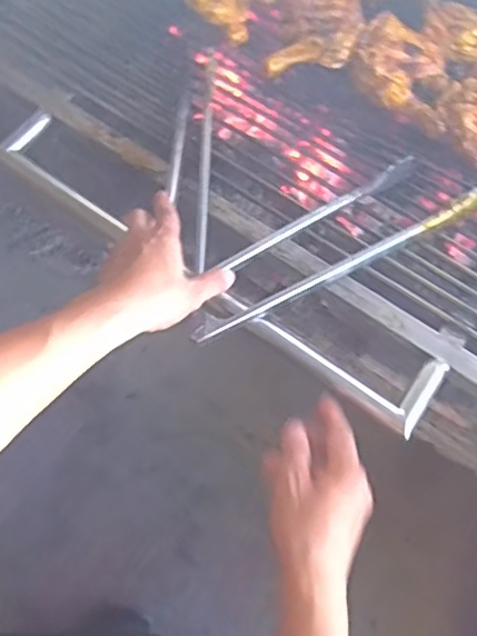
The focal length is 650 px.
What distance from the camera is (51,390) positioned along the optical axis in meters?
0.473

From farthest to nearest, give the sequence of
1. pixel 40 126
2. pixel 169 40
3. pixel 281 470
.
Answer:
pixel 169 40, pixel 40 126, pixel 281 470

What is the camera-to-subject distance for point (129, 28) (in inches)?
36.48

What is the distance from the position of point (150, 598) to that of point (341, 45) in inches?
46.02

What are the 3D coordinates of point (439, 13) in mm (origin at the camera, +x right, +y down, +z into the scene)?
(242, -367, 777)

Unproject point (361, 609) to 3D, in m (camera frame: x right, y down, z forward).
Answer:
(0.263, 0.623, 1.428)

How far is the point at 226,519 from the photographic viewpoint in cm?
146.3

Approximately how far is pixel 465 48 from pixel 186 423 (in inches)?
40.61

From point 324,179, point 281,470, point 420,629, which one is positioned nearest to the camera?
point 281,470

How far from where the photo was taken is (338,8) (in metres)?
0.772

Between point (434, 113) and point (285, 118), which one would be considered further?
point (285, 118)

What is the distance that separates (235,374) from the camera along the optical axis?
154.9 centimetres

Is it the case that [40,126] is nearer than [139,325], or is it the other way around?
[139,325]

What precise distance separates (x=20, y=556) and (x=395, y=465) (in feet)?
2.769

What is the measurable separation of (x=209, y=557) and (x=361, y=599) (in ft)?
1.118

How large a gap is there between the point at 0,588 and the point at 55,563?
119mm

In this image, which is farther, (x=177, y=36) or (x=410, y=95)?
(x=177, y=36)

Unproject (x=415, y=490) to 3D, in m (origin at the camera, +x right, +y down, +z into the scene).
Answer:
(0.387, 0.378, 1.457)

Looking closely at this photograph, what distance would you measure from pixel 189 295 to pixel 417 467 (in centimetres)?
105.1

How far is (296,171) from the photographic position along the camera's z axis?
0.847 metres

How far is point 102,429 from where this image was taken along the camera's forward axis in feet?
4.988

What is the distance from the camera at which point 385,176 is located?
67.3 centimetres

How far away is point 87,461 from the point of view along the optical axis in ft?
4.917
